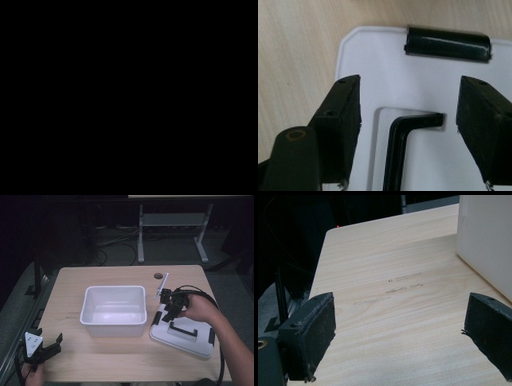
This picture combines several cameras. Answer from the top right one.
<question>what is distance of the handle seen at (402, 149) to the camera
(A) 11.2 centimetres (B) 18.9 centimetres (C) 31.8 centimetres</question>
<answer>B</answer>
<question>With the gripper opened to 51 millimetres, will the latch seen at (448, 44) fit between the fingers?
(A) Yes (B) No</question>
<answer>A</answer>
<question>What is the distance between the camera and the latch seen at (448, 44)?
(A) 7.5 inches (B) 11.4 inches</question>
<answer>A</answer>
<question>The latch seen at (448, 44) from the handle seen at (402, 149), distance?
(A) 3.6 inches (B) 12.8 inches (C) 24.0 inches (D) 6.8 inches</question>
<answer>A</answer>
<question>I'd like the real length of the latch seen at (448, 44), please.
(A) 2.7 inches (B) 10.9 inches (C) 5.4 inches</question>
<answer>A</answer>
